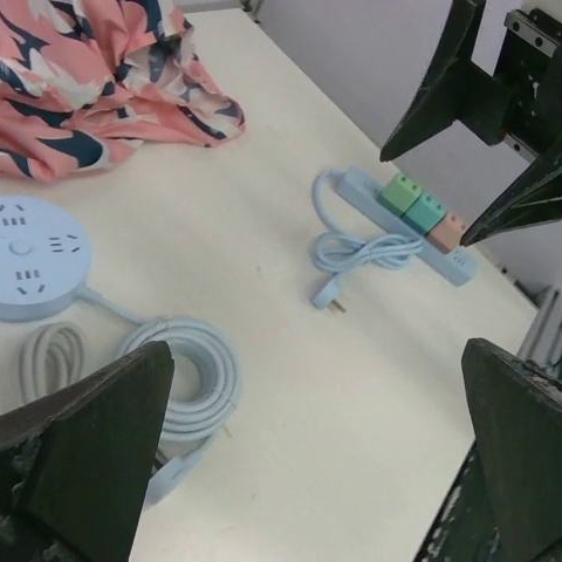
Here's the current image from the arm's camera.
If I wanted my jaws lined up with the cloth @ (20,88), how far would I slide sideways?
left 25.0 centimeters

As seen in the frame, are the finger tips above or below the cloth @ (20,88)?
below

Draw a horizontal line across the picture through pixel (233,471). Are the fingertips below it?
no

